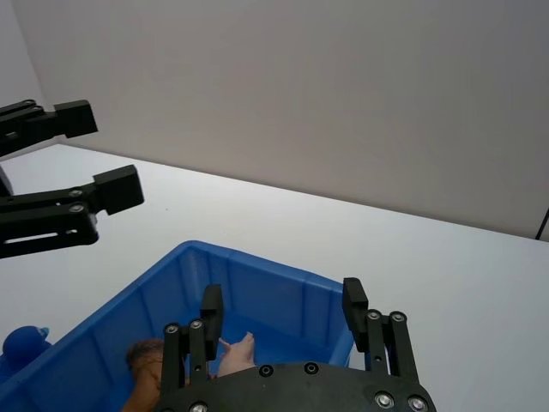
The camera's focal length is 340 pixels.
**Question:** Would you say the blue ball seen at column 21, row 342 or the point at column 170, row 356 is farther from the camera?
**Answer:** Out of the blue ball seen at column 21, row 342 and the point at column 170, row 356, the one further from the camera is the blue ball seen at column 21, row 342.

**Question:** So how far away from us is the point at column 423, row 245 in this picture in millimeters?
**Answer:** The z-distance from the camera to the point at column 423, row 245 is 432 mm.

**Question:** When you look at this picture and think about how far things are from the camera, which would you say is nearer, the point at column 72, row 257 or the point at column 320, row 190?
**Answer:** Between the point at column 72, row 257 and the point at column 320, row 190, the one closer to the camera is the point at column 72, row 257.

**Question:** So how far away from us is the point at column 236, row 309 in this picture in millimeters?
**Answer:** The point at column 236, row 309 lies at roughly 331 mm from the camera.

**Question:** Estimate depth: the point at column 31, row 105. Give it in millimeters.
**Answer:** The depth of the point at column 31, row 105 is 190 mm.

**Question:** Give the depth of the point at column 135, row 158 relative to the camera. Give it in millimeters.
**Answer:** The distance between the camera and the point at column 135, row 158 comes out to 711 mm.

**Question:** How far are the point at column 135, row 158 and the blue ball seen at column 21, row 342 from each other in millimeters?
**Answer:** In the real scene, the point at column 135, row 158 and the blue ball seen at column 21, row 342 are separated by 494 mm, point to point.

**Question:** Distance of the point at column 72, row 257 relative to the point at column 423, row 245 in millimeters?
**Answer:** The segment joining the point at column 423, row 245 and the point at column 72, row 257 has a length of 448 mm.

